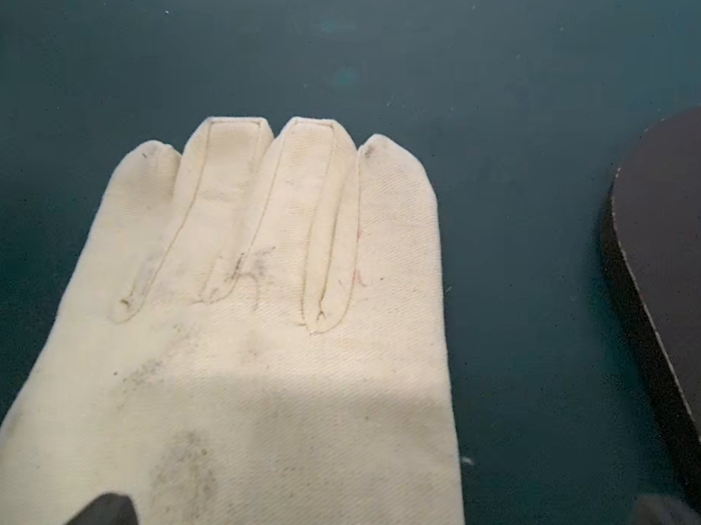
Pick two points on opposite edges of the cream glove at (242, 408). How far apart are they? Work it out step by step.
Actual span ≈ 14.4 cm
Edge pixels: (11, 409), (451, 408)
Apparent span = √((451 − 11)² + (409 − 408)²) = 440 px
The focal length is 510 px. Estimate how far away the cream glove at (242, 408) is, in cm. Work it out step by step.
Distance from the camera = focal length × actual span ÷ apparent span = 510 × 14.4 ÷ 440 = 16.7 cm
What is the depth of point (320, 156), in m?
0.214
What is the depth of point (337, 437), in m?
0.158
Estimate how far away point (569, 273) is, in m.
0.196
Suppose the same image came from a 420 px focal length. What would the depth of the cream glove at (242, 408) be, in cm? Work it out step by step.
Distance from the camera = focal length × actual span ÷ apparent span = 420 × 14.4 ÷ 440 = 13.7 cm
